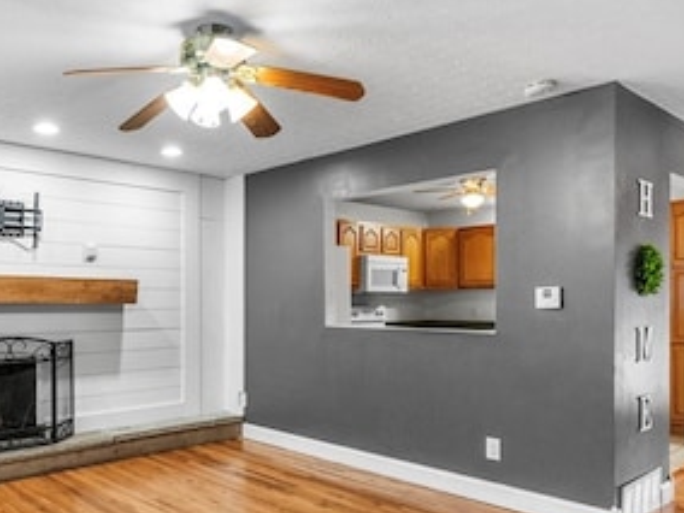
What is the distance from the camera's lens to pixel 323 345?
508 cm

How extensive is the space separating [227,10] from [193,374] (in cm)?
378

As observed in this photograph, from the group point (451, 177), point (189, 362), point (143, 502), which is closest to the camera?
point (143, 502)

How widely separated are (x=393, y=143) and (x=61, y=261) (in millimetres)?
2694

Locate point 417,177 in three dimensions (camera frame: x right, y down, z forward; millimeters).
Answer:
(467, -530, 4597)

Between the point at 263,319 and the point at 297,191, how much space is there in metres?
1.18

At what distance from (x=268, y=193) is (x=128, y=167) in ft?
4.14

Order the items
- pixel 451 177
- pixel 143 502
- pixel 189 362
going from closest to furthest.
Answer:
pixel 143 502, pixel 451 177, pixel 189 362

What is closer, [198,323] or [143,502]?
[143,502]

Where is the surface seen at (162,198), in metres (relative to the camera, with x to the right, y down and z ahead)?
(-1.64, -0.51, 5.42)

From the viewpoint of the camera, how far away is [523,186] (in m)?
4.10

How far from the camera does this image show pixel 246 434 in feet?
18.3

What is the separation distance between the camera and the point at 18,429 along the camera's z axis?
4142 millimetres

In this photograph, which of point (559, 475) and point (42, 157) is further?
point (42, 157)

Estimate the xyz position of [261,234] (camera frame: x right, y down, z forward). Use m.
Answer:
(-0.78, -0.19, 5.67)

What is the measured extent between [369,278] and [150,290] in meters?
2.24

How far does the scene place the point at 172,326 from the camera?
542cm

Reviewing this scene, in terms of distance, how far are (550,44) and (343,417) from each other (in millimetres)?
2942

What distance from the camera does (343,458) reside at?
4.84 metres

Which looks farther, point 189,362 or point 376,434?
point 189,362

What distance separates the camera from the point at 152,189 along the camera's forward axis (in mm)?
5335

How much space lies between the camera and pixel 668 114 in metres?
4.43

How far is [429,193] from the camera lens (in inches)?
266
